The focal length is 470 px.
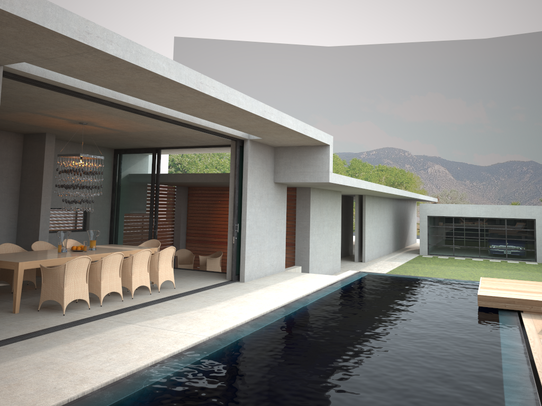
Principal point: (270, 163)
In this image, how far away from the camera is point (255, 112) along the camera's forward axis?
7.87 meters

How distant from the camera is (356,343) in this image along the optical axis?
6.04 m

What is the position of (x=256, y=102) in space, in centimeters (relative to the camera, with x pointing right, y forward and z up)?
(-25, 791, 103)

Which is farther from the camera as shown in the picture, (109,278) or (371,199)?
(371,199)

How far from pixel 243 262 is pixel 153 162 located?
164 inches

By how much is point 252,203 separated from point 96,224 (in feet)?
16.0

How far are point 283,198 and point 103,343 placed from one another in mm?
7419

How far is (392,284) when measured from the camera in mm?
10902

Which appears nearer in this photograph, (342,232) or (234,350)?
(234,350)

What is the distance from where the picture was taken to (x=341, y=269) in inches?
707

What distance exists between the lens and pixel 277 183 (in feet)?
40.3

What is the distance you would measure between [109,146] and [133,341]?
8137 millimetres

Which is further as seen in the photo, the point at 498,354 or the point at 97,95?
the point at 97,95

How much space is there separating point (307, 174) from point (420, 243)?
52.4 feet

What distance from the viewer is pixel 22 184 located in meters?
10.8

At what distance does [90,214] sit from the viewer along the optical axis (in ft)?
41.8

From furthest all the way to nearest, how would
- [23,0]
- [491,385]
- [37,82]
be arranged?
1. [37,82]
2. [491,385]
3. [23,0]

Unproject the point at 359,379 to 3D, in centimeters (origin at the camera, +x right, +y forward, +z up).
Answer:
(90, 477, -220)

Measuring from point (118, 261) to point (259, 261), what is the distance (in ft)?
13.3

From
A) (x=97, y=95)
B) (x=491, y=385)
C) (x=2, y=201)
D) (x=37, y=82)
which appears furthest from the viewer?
(x=2, y=201)

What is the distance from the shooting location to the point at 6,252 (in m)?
9.01

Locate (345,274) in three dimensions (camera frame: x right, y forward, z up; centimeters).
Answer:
(197, 1233, -291)

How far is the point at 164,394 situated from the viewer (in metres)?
4.28
